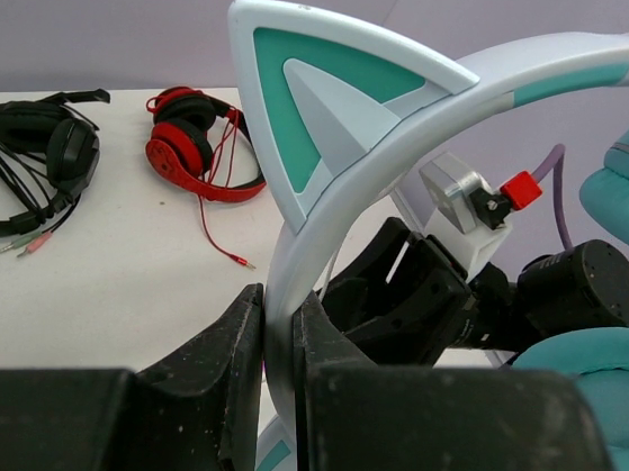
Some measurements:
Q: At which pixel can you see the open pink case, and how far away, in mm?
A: I can't tell, because I don't see any open pink case.
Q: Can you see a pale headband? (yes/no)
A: yes
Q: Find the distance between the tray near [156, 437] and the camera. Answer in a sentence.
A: I don't see the tray anywhere in the frame.
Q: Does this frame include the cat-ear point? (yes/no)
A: yes
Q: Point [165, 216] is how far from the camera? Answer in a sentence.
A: That's 589 mm.
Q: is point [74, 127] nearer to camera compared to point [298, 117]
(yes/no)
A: no
